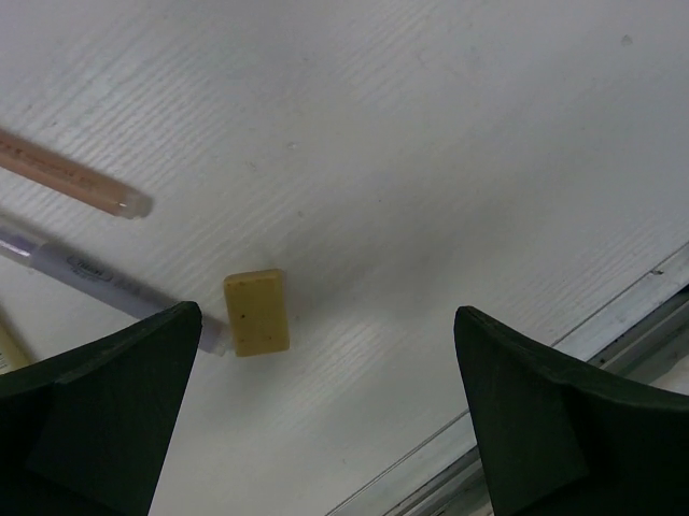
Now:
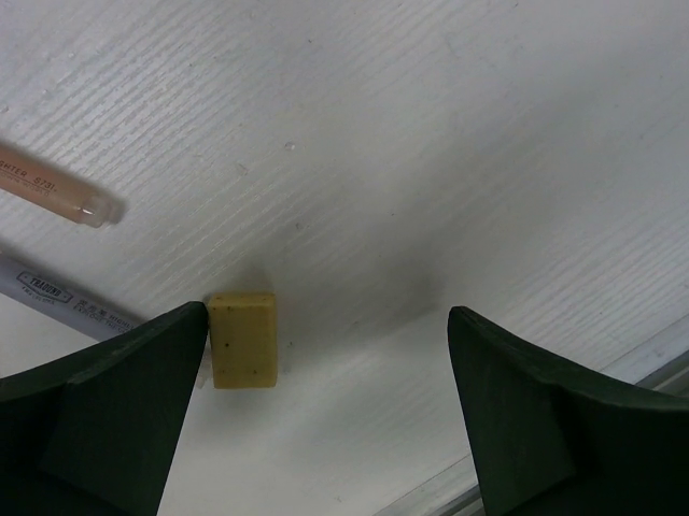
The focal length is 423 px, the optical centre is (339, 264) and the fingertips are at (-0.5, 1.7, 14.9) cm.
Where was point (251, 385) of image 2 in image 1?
[267, 350]
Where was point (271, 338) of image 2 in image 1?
[281, 307]
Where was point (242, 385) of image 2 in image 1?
[259, 351]
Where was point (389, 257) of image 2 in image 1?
[380, 238]
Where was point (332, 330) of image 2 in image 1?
[333, 302]
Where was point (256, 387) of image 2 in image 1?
[272, 352]
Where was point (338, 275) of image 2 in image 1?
[337, 254]
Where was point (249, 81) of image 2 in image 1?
[256, 92]
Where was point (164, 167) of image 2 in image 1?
[186, 166]
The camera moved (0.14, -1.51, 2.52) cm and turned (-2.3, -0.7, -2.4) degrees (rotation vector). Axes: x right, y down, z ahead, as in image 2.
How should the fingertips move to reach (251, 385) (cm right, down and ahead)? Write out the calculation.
Match in image 1: (267, 350)
Lens distortion: small
With the camera's turn undone = (267, 350) rotated by (2.3, 0.7, 2.4) degrees = (270, 329)
Shift in y = 329 − 385 = -56 px
Pixels from centre = 329 − 264 = 65 px
Depth = (focal length × move down − pixels from centre × move ahead) ÷ shift = (423 × (-1.51) − 65 × 2.52) ÷ (-56) = (-638.73 − 163.8) ÷ (-56) = -802.53 ÷ (-56) = 14.3 cm
Right of the camera = (x − centre x) × depth ÷ focal length = (251 − 339) × 14.3 ÷ 423 = -3.0 cm
Down from the camera = (y − centre y) × depth ÷ focal length = (385 − 264) × 14.3 ÷ 423 = 4.1 cm
From the fingertips = (right, down, depth) − fingertips = (-3.0, 4.1, 14.3) − (-0.5, 1.7, 14.9) = (-2.5, 2.4, -0.6) cm
Between the fingers? maybe
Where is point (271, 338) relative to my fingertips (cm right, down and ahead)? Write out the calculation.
Match in image 1: (281, 307)
Lens distortion: small
With the camera's turn undone = (281, 307) rotated by (2.3, 0.7, 2.4) degrees = (285, 288)
Shift in y = 288 − 338 = -50 px
Pixels from centre = 288 − 264 = 24 px
Depth = (focal length × move down − pixels from centre × move ahead) ÷ shift = (423 × (-1.51) − 24 × 2.52) ÷ (-50) = (-638.73 − 60.48) ÷ (-50) = -699.21 ÷ (-50) = 14.0 cm
Right of the camera = (x − centre x) × depth ÷ focal length = (271 − 339) × 14.0 ÷ 423 = -2.3 cm
Down from the camera = (y − centre y) × depth ÷ focal length = (338 − 264) × 14.0 ÷ 423 = 2.4 cm
From the fingertips = (right, down, depth) − fingertips = (-2.3, 2.4, 14.0) − (-0.5, 1.7, 14.9) = (-1.8, 0.7, -0.9) cm
Between the fingers? yes
